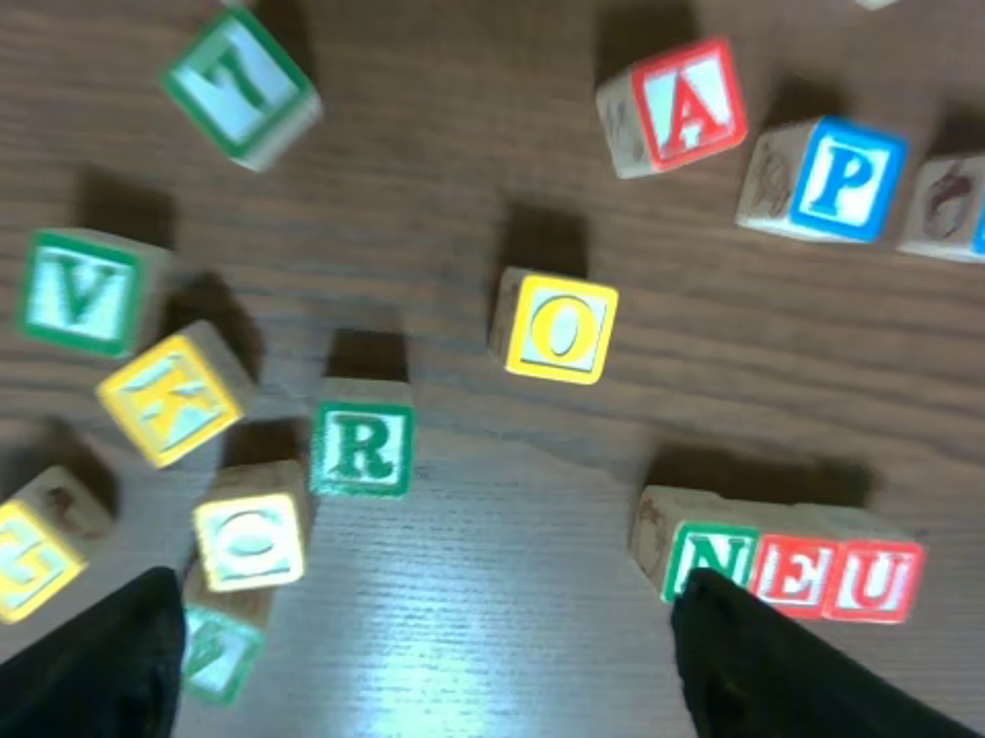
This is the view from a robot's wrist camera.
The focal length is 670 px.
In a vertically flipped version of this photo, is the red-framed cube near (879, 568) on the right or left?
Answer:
right
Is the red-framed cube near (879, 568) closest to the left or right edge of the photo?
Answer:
right
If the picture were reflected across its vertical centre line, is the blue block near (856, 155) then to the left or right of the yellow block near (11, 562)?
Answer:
left
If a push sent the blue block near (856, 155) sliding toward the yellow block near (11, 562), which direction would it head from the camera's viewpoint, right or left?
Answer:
left
